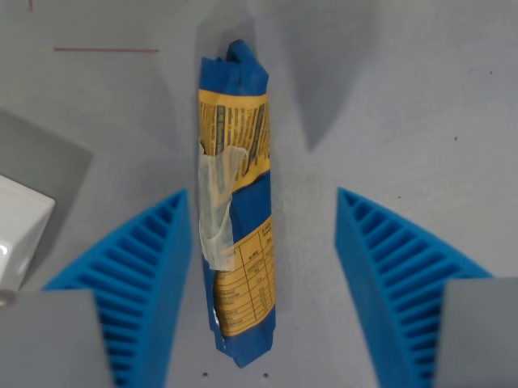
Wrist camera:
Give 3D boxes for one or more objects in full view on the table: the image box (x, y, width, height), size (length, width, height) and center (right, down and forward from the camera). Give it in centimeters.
1. blue and yellow wrapper: [199, 40, 76, 328]; [15.0, 3.2, 3.5]; [-1.0, 1.0, 22.9] cm

